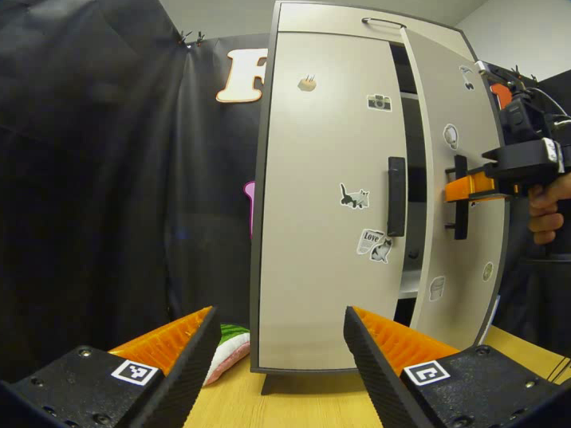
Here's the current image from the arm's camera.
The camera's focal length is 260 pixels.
Tell me how far into the scene the point at [312, 131] sits, measured from the camera.
Maybe 16.2 inches.
Please tell me whether the point at [115, 334] or the point at [176, 370] is farther from the camera.
My answer is the point at [115, 334].
Quick sanity check: the point at [78, 231] more than 40 inches out from the camera? (yes/no)
no
Please compute the straight-line distance between the point at [312, 131] and the point at [100, 244].
They're about 23.2 inches apart.
So how far is the point at [78, 231] from the point at [272, 107]?
approx 20.7 inches
Is it more than 10 inches from the camera to the point at [272, 107]? (yes/no)
yes
